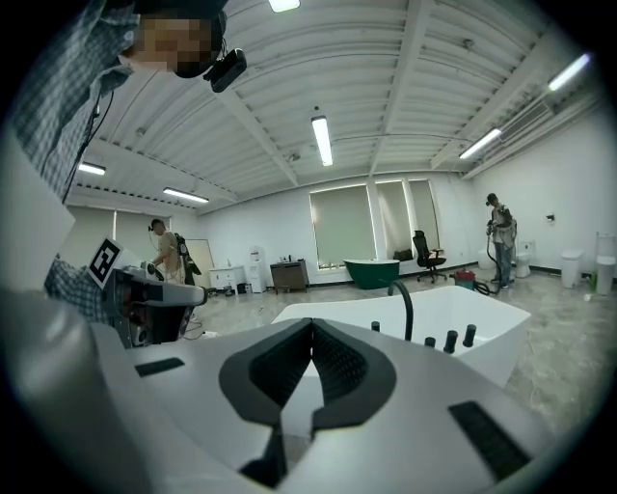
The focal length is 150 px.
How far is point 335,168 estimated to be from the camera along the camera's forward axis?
11.940 feet

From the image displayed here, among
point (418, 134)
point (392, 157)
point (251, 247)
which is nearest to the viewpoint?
point (418, 134)

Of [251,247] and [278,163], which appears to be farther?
[251,247]

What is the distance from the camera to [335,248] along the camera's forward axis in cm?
416.1

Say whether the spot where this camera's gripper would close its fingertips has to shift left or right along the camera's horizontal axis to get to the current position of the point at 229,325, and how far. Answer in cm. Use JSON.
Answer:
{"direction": "left", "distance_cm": 137.7}

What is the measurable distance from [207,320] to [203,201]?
301.6cm

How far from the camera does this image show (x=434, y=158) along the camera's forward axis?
2.872m

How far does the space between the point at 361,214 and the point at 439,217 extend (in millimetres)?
2415

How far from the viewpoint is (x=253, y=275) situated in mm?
4098

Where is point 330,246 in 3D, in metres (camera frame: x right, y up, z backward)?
(0.574, -0.028, -4.179)

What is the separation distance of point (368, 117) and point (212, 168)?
3330mm

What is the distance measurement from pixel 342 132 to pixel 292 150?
105.8 cm

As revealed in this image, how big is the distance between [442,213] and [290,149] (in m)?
4.467

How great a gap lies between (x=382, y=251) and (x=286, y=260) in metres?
2.781

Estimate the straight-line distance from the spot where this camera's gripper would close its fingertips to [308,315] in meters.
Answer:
1.115

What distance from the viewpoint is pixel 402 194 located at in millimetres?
3750

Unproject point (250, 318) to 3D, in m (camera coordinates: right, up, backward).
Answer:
(-1.104, -1.344, -2.381)

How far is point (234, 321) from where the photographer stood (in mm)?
2267

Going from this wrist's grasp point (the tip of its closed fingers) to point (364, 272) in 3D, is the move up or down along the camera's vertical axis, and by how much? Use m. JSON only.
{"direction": "down", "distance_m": 0.571}

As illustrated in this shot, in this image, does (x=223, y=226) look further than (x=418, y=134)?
Yes

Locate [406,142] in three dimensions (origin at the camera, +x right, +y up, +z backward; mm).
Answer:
(2129, 2295, -2466)

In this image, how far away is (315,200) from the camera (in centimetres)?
420.3

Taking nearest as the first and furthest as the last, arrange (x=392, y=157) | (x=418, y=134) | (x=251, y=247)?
(x=418, y=134)
(x=392, y=157)
(x=251, y=247)

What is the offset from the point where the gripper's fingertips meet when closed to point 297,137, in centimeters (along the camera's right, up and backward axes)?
(-23.3, 204.5, -219.8)

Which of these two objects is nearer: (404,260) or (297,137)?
(297,137)

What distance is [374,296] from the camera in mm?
2785

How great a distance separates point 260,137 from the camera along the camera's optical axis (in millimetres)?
1925
